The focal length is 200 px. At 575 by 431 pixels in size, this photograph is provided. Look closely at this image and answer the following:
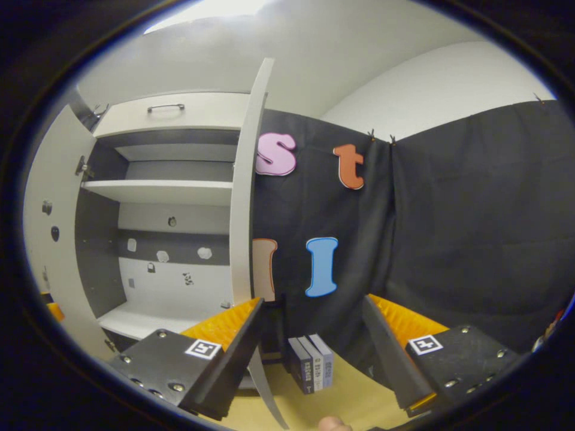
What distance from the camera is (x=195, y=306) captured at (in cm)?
57.8

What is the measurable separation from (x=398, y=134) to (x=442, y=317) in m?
1.19

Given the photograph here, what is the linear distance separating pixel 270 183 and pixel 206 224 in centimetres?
31.0

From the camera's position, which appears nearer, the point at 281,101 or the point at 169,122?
the point at 169,122

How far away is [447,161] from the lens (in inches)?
23.08

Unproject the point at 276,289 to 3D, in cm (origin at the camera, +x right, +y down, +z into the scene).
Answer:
(-4.9, 32.3, 68.6)

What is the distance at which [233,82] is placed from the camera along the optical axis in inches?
55.57

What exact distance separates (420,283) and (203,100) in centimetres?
107.5

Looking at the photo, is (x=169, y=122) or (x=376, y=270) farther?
(x=376, y=270)

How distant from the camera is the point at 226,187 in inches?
16.04

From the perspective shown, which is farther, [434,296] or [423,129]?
[423,129]

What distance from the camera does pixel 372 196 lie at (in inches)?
31.96

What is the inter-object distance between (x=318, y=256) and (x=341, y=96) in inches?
75.55

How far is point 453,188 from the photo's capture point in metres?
0.55

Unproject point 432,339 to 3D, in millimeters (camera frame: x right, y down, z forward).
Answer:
(69, 70, 54)

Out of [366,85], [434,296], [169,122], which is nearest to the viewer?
[169,122]

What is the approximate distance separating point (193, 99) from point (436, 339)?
0.66m

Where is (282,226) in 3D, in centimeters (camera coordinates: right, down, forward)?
(-2.0, 4.8, 72.8)

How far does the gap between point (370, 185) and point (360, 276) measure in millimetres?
481

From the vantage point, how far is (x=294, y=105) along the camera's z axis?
1.85 meters

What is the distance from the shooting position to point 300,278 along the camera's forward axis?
711mm

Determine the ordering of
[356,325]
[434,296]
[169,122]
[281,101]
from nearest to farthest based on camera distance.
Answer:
[169,122], [434,296], [356,325], [281,101]

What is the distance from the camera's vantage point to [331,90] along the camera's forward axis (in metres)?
1.55
